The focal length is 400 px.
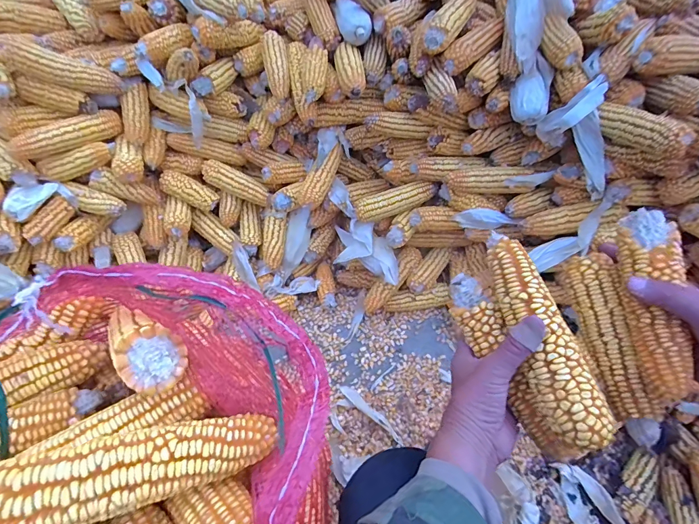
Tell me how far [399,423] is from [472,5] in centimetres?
74.2

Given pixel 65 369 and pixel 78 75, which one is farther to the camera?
pixel 78 75

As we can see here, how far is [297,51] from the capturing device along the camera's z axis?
0.721 m

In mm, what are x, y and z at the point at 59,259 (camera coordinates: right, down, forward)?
(-547, -4, 745)

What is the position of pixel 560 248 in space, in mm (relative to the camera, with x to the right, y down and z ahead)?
(363, -23, 679)

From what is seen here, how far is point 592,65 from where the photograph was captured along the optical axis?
0.576 metres

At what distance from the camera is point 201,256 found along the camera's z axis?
88.3 cm

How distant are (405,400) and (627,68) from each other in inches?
25.76

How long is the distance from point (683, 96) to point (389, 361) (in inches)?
25.20

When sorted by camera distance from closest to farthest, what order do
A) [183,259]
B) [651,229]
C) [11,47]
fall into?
1. [651,229]
2. [11,47]
3. [183,259]

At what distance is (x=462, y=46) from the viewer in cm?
62.1

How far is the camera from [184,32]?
66.1cm

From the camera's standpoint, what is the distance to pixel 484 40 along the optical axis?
0.623m

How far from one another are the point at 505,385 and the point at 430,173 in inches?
19.81

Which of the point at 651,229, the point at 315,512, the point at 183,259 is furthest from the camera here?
the point at 183,259

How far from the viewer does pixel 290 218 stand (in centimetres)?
84.4

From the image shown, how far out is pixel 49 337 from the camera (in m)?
0.357

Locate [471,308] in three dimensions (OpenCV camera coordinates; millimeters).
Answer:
(116, 44, 376)

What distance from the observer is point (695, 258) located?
63.1cm

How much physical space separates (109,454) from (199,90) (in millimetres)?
627

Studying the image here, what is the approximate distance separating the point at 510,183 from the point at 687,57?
27.7cm

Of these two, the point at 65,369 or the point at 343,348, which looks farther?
the point at 343,348

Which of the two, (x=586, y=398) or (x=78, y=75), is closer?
(x=586, y=398)
